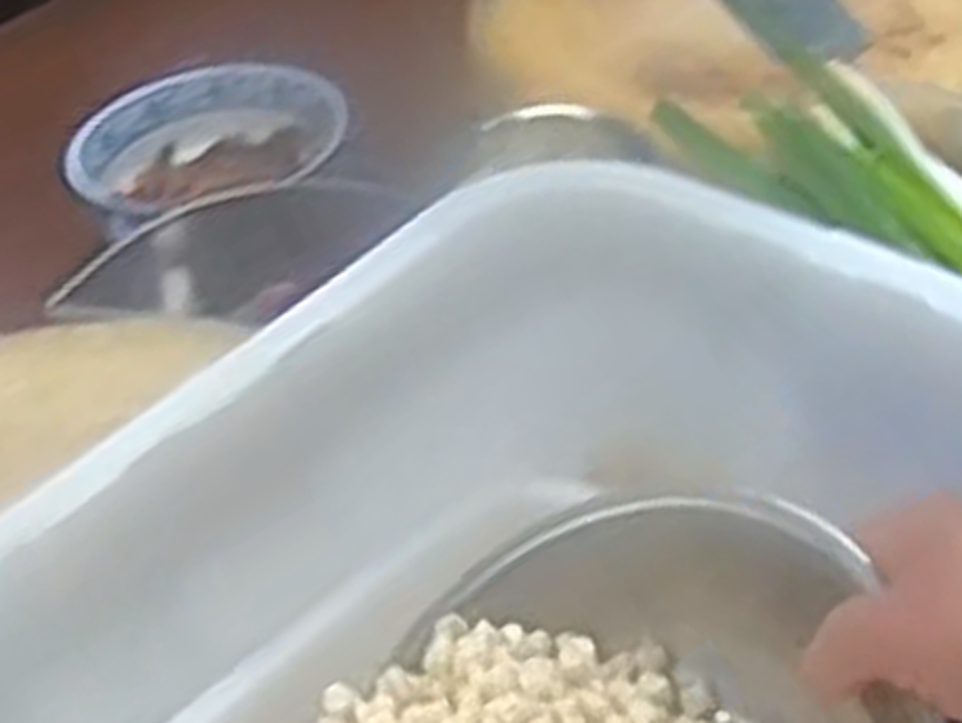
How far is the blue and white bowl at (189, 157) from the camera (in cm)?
109.4
